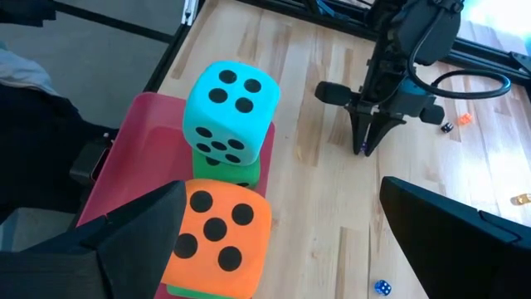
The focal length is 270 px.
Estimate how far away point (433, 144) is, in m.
0.475
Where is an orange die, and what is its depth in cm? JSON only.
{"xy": [214, 267], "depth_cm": 18.6}
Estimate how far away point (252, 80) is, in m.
0.264
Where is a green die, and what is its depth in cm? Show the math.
Location: (242, 175)
Endpoints: (192, 165), (259, 174)
Size in the image = sqrt((259 - 192)^2 + (174 - 165)^2) = 68 px
True size: about 7.7 cm
Distance from the camera = focal length * true size / size in the image = 270 * 7.7 / 68 = 30.6 cm
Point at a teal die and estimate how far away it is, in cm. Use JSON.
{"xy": [235, 95], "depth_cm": 25.3}
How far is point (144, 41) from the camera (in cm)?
153.0
